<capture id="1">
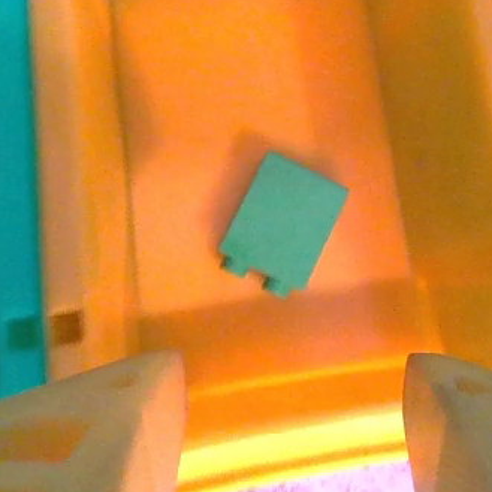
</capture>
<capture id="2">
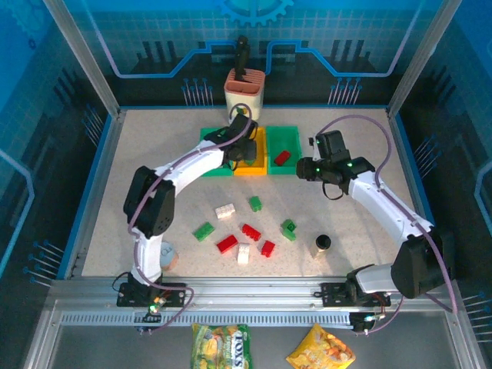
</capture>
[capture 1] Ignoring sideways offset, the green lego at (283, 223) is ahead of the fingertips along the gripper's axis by 98 mm.
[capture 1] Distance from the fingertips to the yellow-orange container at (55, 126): 80 mm.
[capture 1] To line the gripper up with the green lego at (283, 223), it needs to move 4 mm left.
